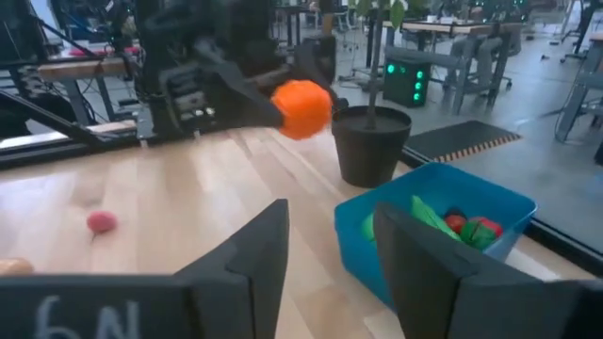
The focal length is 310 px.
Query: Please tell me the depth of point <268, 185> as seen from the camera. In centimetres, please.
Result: 48.3 centimetres.
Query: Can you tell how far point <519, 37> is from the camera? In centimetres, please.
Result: 353.3 centimetres.
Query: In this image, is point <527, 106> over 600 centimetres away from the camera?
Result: No.
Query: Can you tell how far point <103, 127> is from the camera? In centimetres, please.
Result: 68.5 centimetres.
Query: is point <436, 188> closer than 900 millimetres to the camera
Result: Yes.
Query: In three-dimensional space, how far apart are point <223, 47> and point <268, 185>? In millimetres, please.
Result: 231 millimetres.
